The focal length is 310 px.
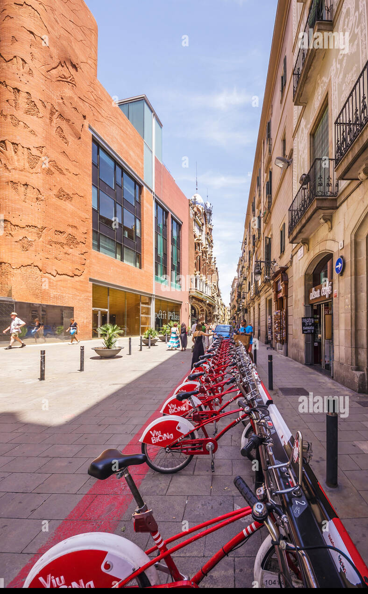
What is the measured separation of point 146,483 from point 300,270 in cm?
1162

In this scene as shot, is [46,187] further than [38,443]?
Yes

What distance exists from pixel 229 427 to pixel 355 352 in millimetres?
5231

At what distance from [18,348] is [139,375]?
30.2 feet

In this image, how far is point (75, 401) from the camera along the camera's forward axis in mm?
6790

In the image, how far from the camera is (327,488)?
324 cm

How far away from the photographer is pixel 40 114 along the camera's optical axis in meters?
18.3

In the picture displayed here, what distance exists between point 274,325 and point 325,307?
7.40 metres

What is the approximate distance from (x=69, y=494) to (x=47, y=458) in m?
1.03

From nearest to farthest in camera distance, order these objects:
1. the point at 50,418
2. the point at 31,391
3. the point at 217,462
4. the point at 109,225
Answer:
the point at 217,462 → the point at 50,418 → the point at 31,391 → the point at 109,225

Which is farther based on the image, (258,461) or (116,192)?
(116,192)

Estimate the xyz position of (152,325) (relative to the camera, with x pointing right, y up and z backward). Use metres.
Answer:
(-3.37, -3.02, -32.36)

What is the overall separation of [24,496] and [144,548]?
157 centimetres

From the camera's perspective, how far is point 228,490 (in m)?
3.23

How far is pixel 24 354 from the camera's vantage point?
1402 centimetres

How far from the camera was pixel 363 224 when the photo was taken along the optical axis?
7568 millimetres

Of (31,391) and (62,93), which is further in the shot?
(62,93)

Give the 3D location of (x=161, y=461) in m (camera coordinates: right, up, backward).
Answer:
(-0.29, -2.12, -3.88)

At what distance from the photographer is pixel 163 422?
12.2ft

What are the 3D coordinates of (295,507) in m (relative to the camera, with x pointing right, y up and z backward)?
(0.62, -1.16, -1.65)

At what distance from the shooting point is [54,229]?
19.2 meters

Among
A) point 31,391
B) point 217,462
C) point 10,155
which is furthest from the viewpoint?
point 10,155

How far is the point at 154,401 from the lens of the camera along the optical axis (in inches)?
266
